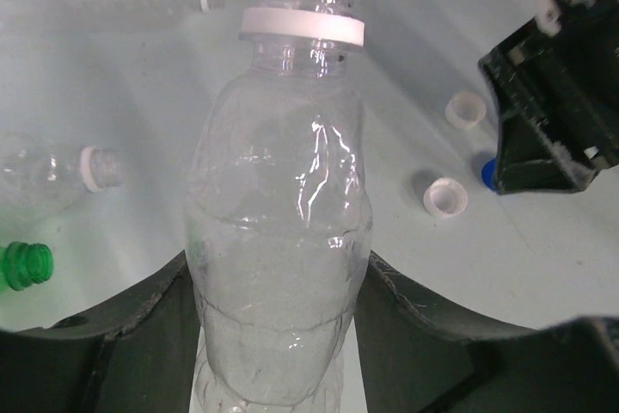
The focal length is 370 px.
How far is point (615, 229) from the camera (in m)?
0.305
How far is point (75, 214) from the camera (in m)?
0.280
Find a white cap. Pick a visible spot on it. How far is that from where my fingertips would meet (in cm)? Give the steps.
Where the fingertips would meet: at (280, 251), depth ≈ 14.9 cm
White cap: at (270, 21), depth ≈ 8.3 cm
Forward = object depth − fingertip depth = 8.3 − 14.9 = -6.6 cm
Right of the fingertips ≈ -0.1 cm
Down from the fingertips ≈ -6.0 cm
Distance = √(forward² + right² + down²) = √((-6.6)² + (-0.1)² + (-6.0)²) = 8.9 cm
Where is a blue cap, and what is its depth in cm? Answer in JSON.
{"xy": [486, 175], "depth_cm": 30.8}
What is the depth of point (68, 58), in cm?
32.1
